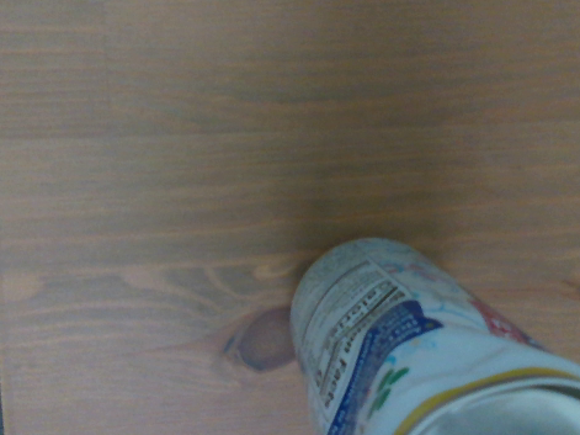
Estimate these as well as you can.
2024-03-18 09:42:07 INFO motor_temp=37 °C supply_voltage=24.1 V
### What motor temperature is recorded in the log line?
37 °C

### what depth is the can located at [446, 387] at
roughly 0.140 meters

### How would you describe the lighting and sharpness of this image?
The image is dimly lit and somewhat blurry.

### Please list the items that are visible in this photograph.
A cylindrical can with a printed label and a wooden surface are visible.

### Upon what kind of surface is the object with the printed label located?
A wooden surface

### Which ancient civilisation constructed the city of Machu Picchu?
The Inca civilisation

